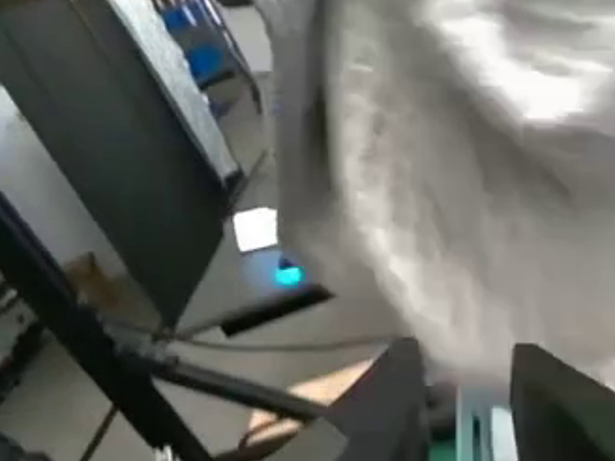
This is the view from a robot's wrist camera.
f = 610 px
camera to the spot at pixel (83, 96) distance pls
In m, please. 3.170 meters
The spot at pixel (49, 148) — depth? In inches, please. 115.2 inches
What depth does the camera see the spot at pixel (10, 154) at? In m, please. 3.817 meters
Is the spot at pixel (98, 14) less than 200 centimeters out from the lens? no
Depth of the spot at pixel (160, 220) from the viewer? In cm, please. 342.1 centimeters
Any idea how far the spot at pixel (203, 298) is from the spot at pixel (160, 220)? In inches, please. 95.5 inches
